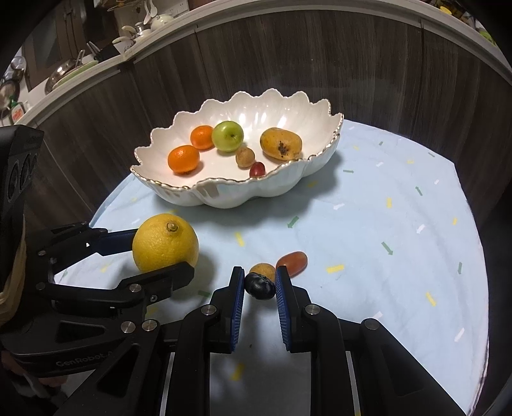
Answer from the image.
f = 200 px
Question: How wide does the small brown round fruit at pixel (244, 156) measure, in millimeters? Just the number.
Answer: 25

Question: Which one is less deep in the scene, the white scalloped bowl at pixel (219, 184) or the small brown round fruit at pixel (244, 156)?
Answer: white scalloped bowl

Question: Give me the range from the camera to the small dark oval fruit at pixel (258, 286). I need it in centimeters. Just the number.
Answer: 11.2

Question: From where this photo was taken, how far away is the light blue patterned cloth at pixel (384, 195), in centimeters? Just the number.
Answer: 19.6

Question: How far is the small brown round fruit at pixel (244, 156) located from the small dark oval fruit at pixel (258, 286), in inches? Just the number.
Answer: 7.0

